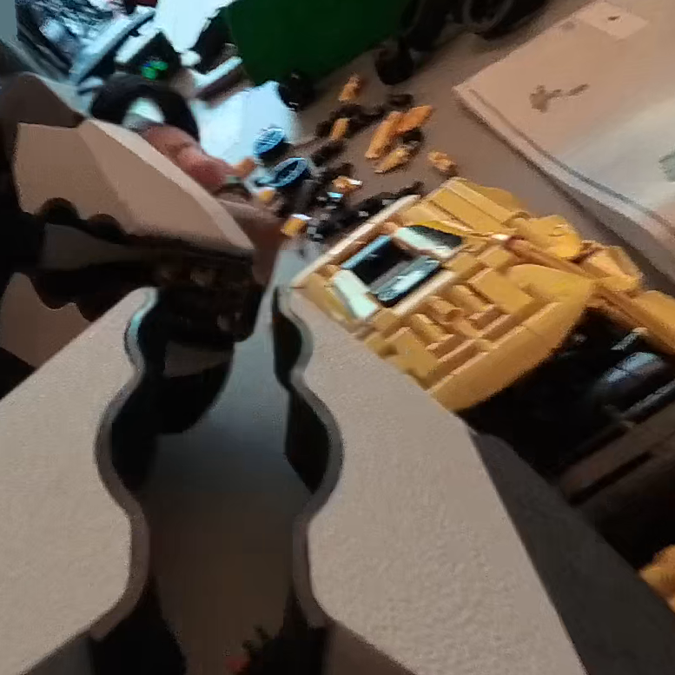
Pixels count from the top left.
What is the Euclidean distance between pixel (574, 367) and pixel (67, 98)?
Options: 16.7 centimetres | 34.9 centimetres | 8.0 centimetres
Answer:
16.7 centimetres
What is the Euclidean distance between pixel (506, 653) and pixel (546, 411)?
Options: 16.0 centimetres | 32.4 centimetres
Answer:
16.0 centimetres
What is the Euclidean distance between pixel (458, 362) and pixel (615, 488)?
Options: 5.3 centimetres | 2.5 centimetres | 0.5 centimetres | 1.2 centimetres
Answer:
5.3 centimetres
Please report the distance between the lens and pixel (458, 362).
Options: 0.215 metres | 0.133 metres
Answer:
0.215 metres
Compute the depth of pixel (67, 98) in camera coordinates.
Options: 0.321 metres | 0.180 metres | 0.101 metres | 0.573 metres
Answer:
0.180 metres
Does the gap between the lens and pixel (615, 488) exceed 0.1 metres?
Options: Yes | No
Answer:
Yes
